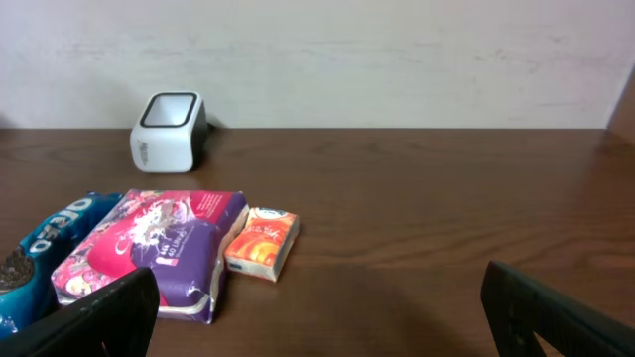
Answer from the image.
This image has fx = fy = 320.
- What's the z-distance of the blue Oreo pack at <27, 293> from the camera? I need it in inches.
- 9.9 in
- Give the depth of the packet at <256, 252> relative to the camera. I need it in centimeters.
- 28.9 cm
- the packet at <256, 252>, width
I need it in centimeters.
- 4.8 cm
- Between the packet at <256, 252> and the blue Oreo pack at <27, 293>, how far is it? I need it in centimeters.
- 17.9 cm
